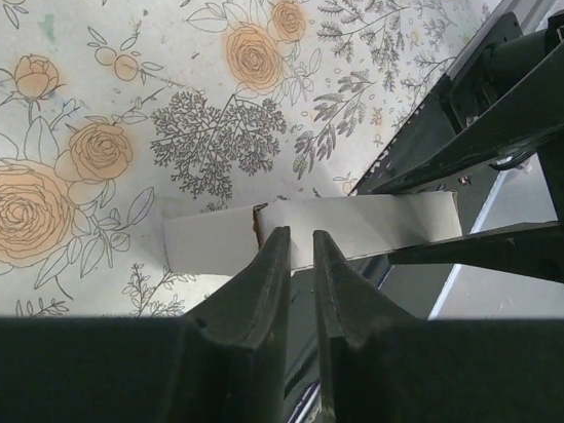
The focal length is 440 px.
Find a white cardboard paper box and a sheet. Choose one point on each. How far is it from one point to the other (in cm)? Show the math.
White cardboard paper box: pixel (373, 223), depth ~ 19.1 cm
Sheet: pixel (134, 78), depth ~ 21.3 cm
Offset across the image ~ 13.1 cm
Depth offset = 21.3 - 19.1 = 2.2 cm
Straight-line distance = sqrt(offset across the image**2 + depth offset**2) = sqrt(13.1**2 + 2.2**2) = 13.3 cm
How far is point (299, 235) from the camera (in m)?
0.163
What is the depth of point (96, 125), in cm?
19.9
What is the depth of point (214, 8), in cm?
24.7
